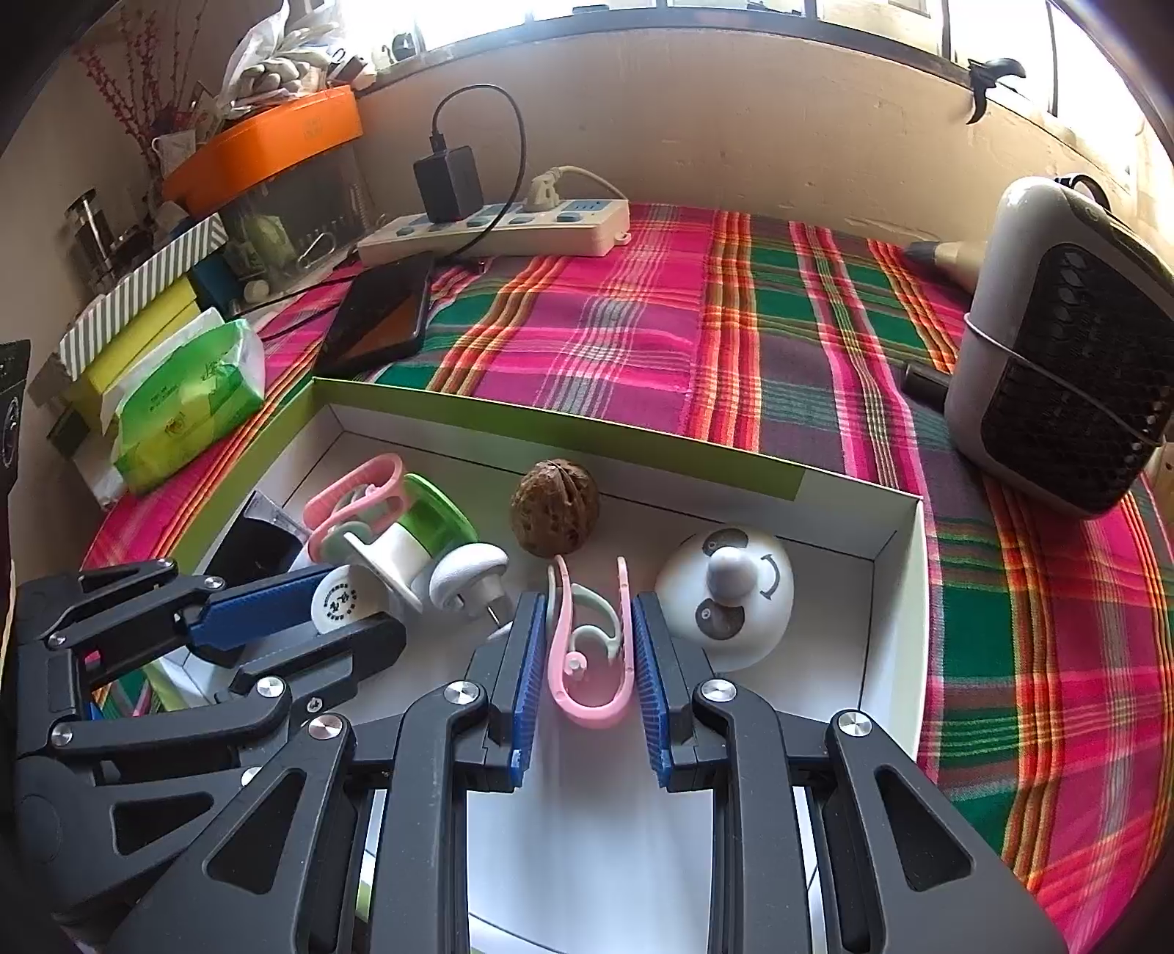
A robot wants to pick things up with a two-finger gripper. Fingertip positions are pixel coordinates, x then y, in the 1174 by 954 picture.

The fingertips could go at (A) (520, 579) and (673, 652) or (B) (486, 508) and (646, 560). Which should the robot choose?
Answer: B

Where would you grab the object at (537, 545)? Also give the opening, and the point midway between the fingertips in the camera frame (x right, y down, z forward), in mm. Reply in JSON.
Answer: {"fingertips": [[500, 507], [630, 556]], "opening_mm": 48, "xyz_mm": [-7, 12, 144]}

